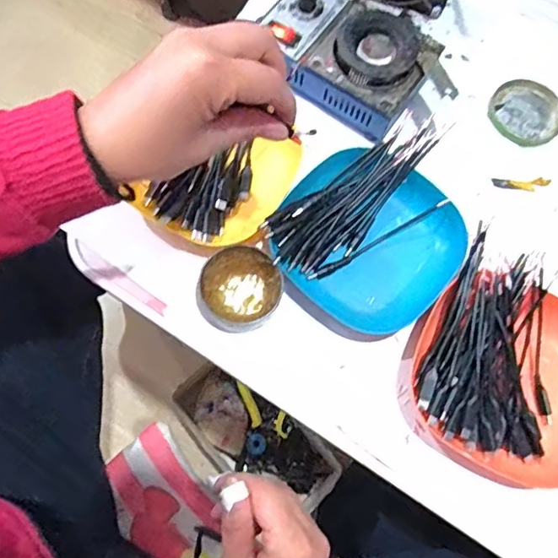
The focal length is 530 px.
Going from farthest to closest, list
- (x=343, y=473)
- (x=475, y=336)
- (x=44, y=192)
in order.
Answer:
1. (x=343, y=473)
2. (x=475, y=336)
3. (x=44, y=192)

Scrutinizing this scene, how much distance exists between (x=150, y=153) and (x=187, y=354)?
69.6 cm

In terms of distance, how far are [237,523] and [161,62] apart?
283 millimetres

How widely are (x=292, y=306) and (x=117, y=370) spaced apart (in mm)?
569

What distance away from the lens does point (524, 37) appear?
52.2 centimetres

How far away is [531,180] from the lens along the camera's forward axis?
0.473 meters

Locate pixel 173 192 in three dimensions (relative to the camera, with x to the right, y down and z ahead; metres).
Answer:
(-0.087, -0.071, 0.436)

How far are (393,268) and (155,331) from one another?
0.598 meters

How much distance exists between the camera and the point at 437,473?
402mm

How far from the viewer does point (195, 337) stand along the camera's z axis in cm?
42.4

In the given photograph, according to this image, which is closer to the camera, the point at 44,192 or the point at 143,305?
the point at 44,192

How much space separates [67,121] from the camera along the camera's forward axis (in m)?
0.268

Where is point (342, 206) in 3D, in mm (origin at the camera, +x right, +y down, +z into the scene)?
(52, -60, 435)

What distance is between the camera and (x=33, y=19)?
50.31 inches

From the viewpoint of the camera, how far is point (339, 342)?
1.375ft

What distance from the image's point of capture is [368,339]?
42.2cm

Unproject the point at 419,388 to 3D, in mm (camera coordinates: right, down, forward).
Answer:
(101, 79, 390)

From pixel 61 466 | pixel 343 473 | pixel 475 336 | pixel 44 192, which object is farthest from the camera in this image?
pixel 343 473

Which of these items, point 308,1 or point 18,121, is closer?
point 18,121

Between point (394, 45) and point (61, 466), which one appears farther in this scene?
point (61, 466)

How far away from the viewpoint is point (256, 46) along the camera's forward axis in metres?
0.289

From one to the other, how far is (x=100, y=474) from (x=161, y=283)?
251 millimetres

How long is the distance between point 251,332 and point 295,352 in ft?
0.125
